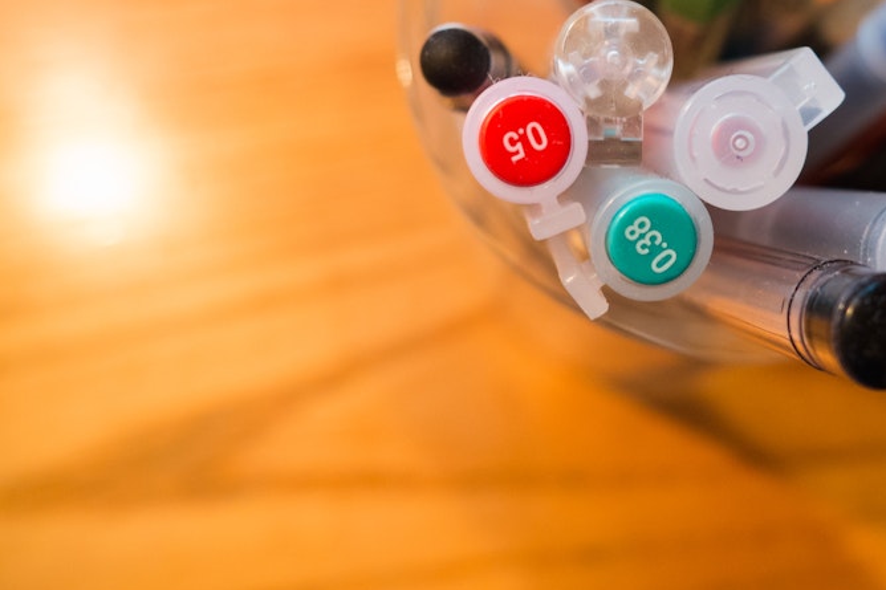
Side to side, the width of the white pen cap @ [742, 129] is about 14 mm.
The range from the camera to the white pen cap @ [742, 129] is 123 mm.
